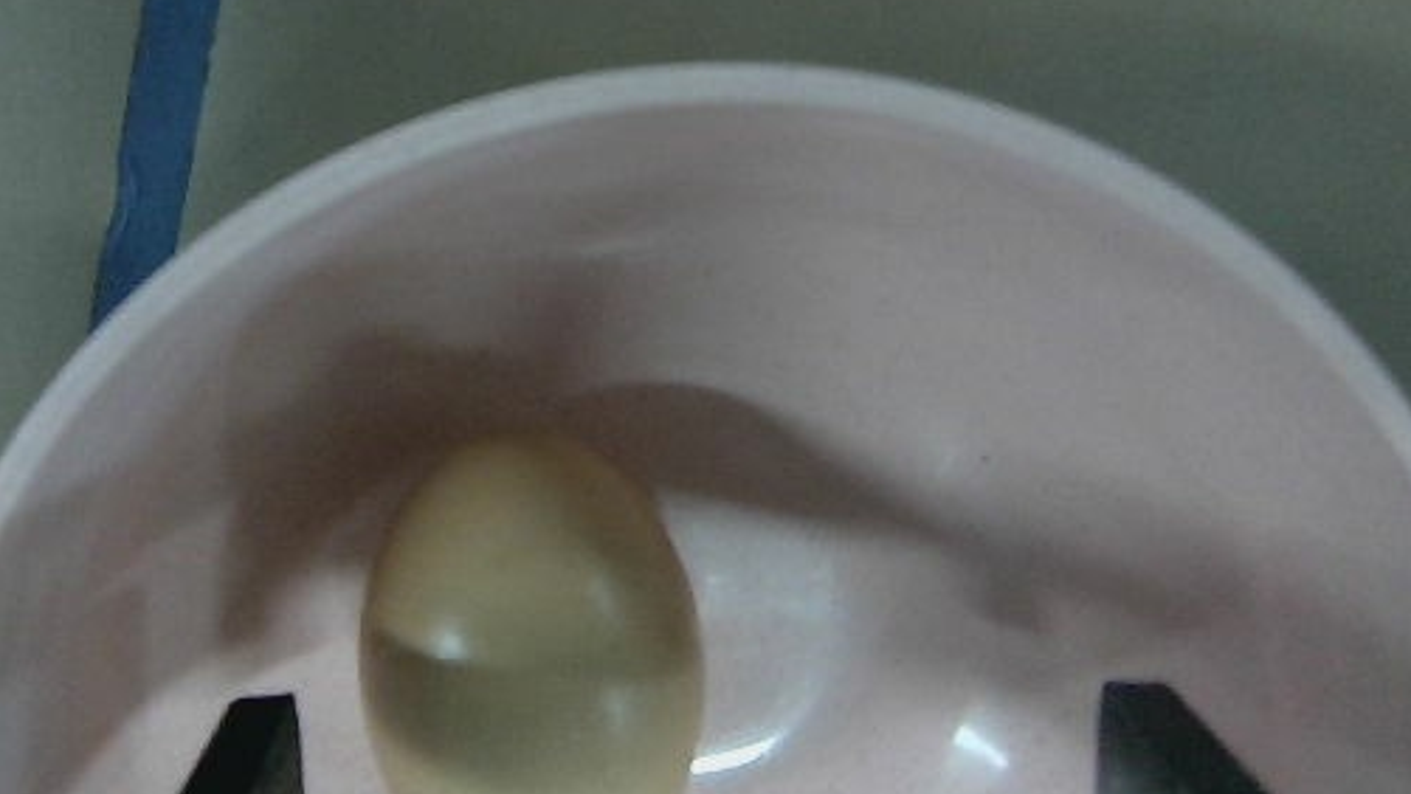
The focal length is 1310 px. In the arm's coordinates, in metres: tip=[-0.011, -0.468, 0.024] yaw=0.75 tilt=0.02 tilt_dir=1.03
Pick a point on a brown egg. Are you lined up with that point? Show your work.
Brown egg: pixel (530, 705)
Going straight down, the gripper lands at: (689, 726)
Gap right in the image ≈ -0.019 m
Gap up in the image ≈ 0.008 m
Image right, in the arm's axes = (cos(yaw), sin(yaw)) = (cos(0.75), sin(0.75)) = (0.732, 0.682)
Image up, in the arm's axes = (-sin(yaw), cos(yaw)) = (-0.682, 0.732)
Move = gap right × image right + gap up × image up = -0.019 × (0.732, 0.682) + 0.008 × (-0.682, 0.732) = (-0.019, -0.007) m
Target = tip + move = (-0.011, -0.468) + (-0.019, -0.007) = (-0.030, -0.475) m
Distance to move = √((-0.019)² + (-0.007)²) = 0.02025 m
Lined up (within 0.02 m)? 0.02025 ≥ 0.02, so no
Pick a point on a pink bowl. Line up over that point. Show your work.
Pink bowl: pixel (944, 311)
Going straight down, the gripper lands at: (689, 726)
Gap right in the image ≈ 0.031 m
Gap up in the image ≈ 0.051 m
Image right, in the arm's axes = (cos(yaw), sin(yaw)) = (cos(0.75), sin(0.75)) = (0.732, 0.682)
Image up, in the arm's axes = (-sin(yaw), cos(yaw)) = (-0.682, 0.732)
Move = gap right × image right + gap up × image up = 0.031 × (0.732, 0.682) + 0.051 × (-0.682, 0.732) = (-0.012, 0.058) m
Target = tip + move = (-0.011, -0.468) + (-0.012, 0.058) = (-0.023, -0.410) m
Distance to move = √((-0.012)² + 0.058²) = 0.059 m
Lined up before the move (within 0.02 m)? 0.059 ≥ 0.02, so no
